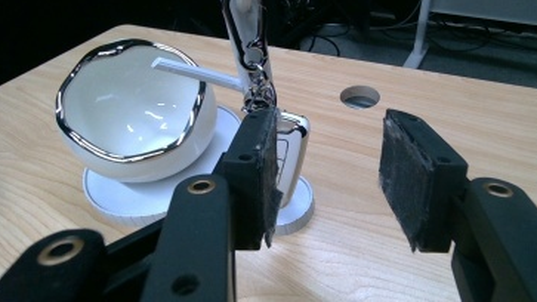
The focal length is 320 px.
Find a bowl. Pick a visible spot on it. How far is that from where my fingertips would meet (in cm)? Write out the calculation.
Where the fingertips would meet: pixel (329, 142), depth ≈ 11.2 cm
Bowl: pixel (138, 111), depth ≈ 33.4 cm
Forward = object depth - fingertip depth = 33.4 - 11.2 = 22.2 cm
Right of the fingertips ≈ -18.1 cm
Down from the fingertips ≈ -1.9 cm
Straight-line distance = √(forward² + right² + down²) = √(22.2² + (-18.1)² + (-1.9)²) = 28.7 cm
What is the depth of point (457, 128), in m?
0.350
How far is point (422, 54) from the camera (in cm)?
165.2
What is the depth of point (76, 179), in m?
0.341
